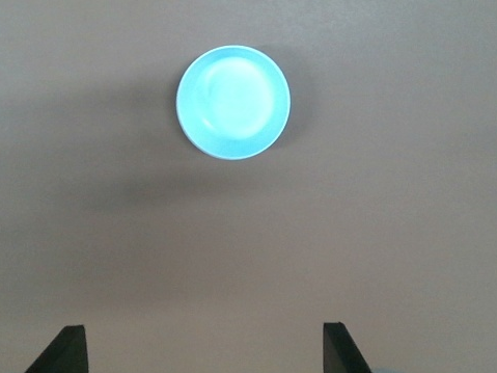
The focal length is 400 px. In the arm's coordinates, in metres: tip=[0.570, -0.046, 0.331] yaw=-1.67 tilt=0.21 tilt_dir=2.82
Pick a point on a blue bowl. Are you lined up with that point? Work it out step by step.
Blue bowl: at (235, 102)
Spot straight below the gripper: (231, 152)
Error right in the picture ≈ 0.004 m
Error up in the picture ≈ 0.053 m
Picture right, in the arm's axes = (cos(yaw), sin(yaw)) = (cos(-1.67), sin(-1.67)) = (-0.099, -0.995)
Picture up, in the arm's axes = (-sin(yaw), cos(yaw)) = (0.995, -0.099)
Move = error right × picture right + error up × picture up = 0.004 × (-0.099, -0.995) + 0.053 × (0.995, -0.099) = (0.052, -0.009) m
Target = tip + move = (0.570, -0.046) + (0.052, -0.009) = (0.622, -0.055) m
Length of the move = √(0.052² + (-0.009)²) = 0.053 m
Lined up (within 0.02 m)? 0.053 ≥ 0.02, so no
